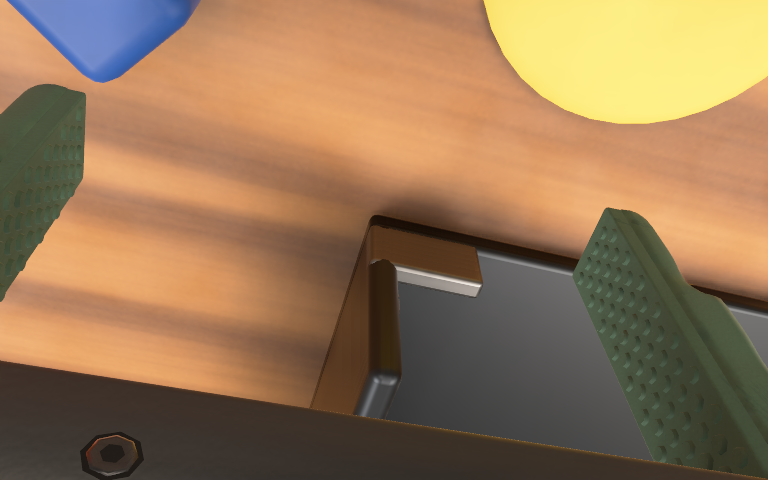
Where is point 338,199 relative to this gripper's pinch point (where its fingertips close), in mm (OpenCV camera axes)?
(-9, -4, 100)

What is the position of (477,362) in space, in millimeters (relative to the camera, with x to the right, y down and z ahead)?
(38, 50, 287)

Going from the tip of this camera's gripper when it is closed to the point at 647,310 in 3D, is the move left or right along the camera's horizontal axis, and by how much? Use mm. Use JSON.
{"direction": "right", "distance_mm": 56}

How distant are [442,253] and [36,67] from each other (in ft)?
0.473

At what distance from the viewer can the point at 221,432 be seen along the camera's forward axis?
0.061 metres

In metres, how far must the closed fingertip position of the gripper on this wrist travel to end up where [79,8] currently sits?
0.074

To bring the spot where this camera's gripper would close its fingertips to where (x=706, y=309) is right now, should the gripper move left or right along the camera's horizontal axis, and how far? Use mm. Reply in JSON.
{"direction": "right", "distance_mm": 65}

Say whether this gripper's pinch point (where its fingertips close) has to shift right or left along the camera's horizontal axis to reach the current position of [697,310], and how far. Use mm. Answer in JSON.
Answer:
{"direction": "right", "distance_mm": 63}

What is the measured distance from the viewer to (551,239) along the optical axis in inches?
10.38

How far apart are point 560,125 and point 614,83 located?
0.074 ft

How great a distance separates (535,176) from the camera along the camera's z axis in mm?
248

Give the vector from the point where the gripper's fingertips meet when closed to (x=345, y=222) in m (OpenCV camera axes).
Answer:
(-0.007, 0.004, 0.106)

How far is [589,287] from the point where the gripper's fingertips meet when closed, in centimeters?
5.6

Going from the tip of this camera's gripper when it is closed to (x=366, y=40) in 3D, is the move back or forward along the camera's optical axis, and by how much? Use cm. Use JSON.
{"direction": "forward", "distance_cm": 6.6}

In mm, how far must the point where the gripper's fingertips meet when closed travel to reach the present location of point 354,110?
86

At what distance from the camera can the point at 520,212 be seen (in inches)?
10.09

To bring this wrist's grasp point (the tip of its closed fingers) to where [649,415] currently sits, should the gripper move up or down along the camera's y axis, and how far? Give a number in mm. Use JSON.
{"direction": "down", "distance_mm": 41}

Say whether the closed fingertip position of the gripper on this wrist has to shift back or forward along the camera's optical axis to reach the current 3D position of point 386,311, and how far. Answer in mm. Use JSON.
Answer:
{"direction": "forward", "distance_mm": 59}

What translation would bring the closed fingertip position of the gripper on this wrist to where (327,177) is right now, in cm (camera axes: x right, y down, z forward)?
(-1.3, -1.2, 9.4)

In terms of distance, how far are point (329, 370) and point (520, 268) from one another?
0.083m
